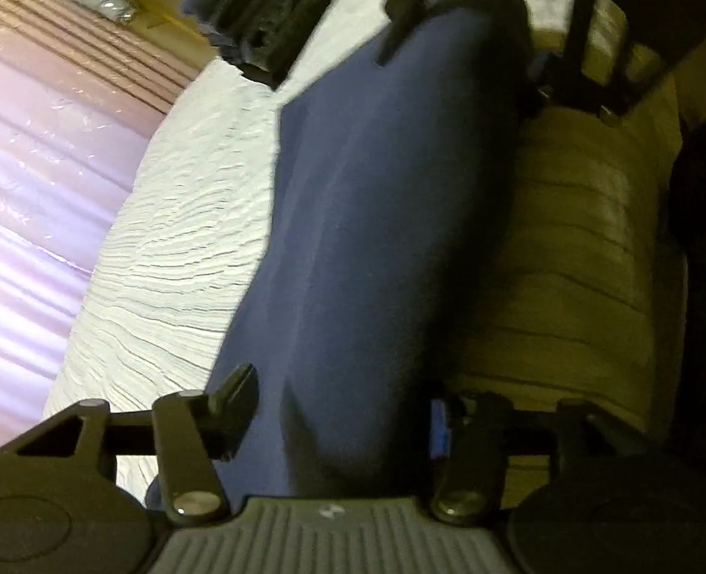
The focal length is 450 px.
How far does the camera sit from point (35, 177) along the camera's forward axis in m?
1.588

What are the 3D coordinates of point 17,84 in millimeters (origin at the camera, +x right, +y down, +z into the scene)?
(-1491, -895, 1479)

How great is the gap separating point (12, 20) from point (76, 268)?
1256 mm

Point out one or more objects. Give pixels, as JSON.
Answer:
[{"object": "navy blue garment", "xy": [370, 241]}, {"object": "white ribbed bed cover", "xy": [170, 265]}]

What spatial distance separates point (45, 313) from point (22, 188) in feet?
1.818

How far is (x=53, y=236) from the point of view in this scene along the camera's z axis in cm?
165.7

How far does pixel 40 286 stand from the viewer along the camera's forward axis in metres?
1.617

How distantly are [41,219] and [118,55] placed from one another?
0.853 meters

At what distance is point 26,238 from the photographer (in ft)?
5.176

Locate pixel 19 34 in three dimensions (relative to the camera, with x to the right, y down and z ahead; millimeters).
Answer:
(-1526, -1151, 1433)

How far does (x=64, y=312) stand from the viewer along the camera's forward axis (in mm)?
1685

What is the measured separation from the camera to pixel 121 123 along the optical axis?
1.818m

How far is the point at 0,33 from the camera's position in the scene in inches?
54.05

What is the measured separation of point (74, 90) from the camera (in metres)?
1.654
